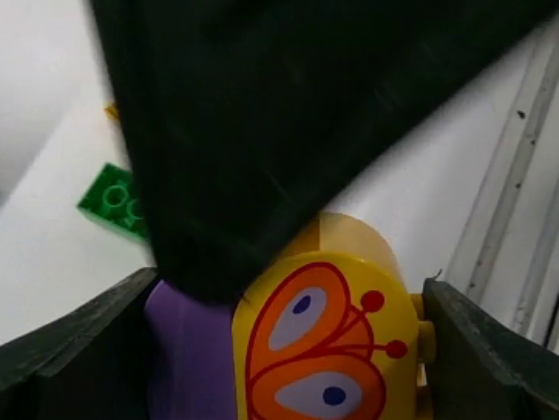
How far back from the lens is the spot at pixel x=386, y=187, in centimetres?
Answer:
35.7 centimetres, roughly.
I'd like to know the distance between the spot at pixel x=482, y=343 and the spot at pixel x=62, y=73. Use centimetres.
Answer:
Best guess: 37.1 centimetres.
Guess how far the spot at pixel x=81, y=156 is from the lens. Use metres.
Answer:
I'd say 0.379 metres.
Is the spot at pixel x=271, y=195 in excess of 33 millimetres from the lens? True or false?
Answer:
true
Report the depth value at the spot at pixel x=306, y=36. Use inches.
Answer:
Roughly 2.5 inches.
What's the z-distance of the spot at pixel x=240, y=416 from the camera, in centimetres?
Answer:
The spot at pixel x=240, y=416 sits about 12.8 centimetres away.
